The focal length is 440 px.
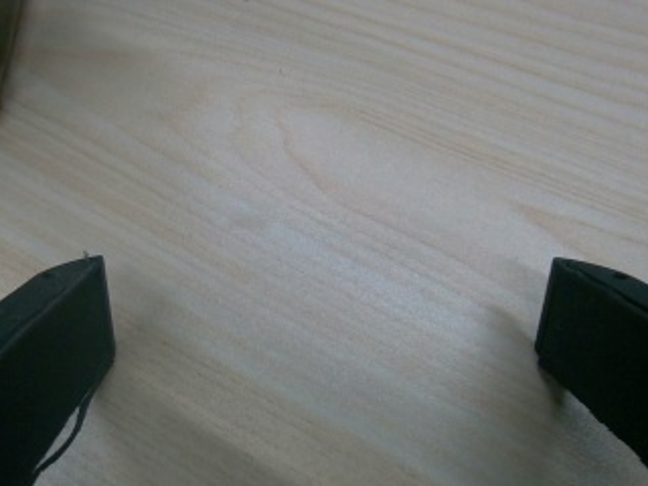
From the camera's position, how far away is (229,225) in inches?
4.38

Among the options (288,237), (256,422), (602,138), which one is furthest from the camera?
(602,138)

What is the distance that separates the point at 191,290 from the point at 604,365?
0.270 feet

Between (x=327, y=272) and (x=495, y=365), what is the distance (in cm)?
4.3

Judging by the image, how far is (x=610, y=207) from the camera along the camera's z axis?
122 millimetres

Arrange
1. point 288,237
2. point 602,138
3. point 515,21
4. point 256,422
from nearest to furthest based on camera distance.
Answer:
point 256,422 < point 288,237 < point 602,138 < point 515,21

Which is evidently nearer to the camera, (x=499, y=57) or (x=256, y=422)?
(x=256, y=422)

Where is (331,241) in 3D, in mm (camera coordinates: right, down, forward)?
(1, 0, 111)

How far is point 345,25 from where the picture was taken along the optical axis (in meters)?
0.149

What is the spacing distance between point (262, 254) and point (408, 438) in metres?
0.052

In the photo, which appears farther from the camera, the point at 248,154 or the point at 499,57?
the point at 499,57

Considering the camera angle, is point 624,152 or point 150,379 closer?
point 150,379

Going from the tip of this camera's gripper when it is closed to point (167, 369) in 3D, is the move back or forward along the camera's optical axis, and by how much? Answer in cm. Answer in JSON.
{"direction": "back", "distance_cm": 1.9}

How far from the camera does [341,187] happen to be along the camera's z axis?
11.9cm

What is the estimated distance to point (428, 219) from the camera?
116 mm

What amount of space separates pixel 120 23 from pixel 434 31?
0.106m

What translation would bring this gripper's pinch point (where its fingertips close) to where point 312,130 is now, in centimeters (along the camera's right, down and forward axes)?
(-0.2, -4.1, 1.5)

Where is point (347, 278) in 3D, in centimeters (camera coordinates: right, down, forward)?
(0.5, 0.9, 10.7)

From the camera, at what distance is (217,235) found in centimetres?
11.0

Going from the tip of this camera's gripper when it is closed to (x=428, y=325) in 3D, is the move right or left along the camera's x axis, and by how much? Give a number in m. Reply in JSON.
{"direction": "right", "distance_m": 0.025}

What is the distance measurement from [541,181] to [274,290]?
0.258ft

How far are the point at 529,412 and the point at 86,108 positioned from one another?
0.462ft

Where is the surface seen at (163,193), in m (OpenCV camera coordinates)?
(-0.043, -0.013, 0.114)

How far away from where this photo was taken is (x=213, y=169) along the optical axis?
0.119 meters

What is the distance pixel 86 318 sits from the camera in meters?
0.071

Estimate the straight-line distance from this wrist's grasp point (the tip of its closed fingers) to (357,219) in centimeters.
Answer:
1.8

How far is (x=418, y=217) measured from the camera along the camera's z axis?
0.383 feet
